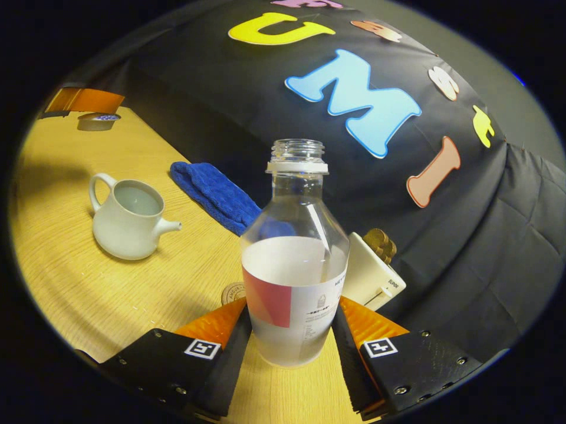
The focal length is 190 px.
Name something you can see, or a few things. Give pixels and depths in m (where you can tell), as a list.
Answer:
- white toaster [372,274]: 0.284 m
- coaster [232,293]: 0.205 m
- folded blue towel [219,191]: 0.381 m
- teapot lid [98,122]
- white teapot [129,219]

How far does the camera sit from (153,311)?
0.115 m

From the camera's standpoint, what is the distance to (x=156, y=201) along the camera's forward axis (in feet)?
0.541

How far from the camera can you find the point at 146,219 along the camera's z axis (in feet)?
0.439

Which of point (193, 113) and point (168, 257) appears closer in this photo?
point (168, 257)

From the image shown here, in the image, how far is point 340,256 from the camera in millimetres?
83

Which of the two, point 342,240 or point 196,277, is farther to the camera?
point 196,277

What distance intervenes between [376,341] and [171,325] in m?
0.163

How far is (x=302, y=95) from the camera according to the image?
38.2 centimetres

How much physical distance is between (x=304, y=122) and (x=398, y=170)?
0.306 meters

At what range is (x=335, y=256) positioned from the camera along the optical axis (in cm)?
8.1

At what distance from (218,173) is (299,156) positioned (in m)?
0.405

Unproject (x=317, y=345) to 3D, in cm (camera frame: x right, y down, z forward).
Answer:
(2.3, 10.7, 9.8)

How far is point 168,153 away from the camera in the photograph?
0.425 metres

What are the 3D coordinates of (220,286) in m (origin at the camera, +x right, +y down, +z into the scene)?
(-0.081, 0.106, 0.210)

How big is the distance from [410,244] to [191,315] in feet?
2.111

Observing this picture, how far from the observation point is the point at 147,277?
14.3 cm
